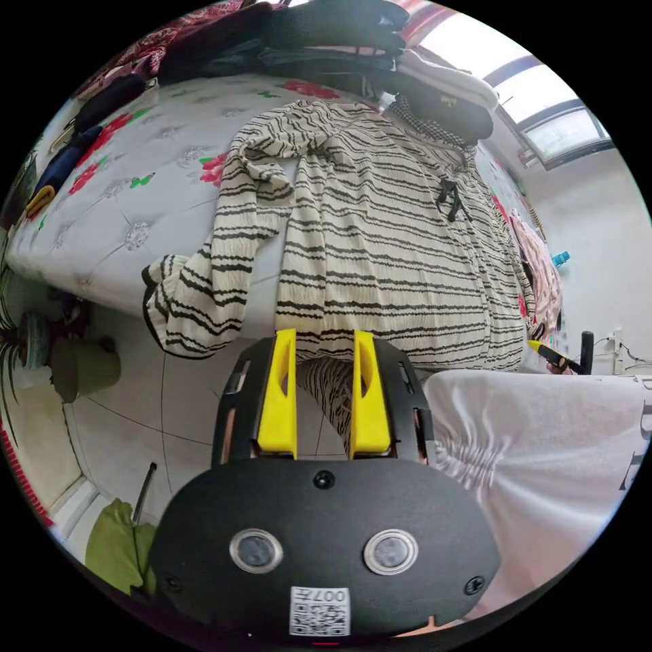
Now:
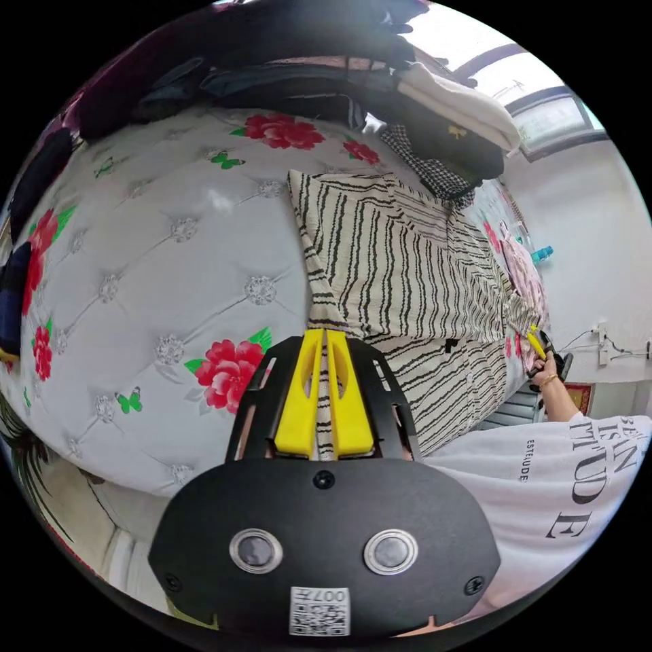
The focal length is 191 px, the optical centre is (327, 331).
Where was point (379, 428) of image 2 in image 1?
on the gripper
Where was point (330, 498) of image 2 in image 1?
on the gripper
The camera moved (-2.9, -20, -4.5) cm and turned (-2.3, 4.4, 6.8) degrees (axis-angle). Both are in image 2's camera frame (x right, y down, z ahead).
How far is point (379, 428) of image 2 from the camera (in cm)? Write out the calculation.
In image 1: it moves with the camera, so can't triangulate
Depth by eye ≈ 6.5 cm
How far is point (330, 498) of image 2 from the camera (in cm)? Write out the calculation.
In image 1: it moves with the camera, so can't triangulate
Depth by eye ≈ 4.1 cm
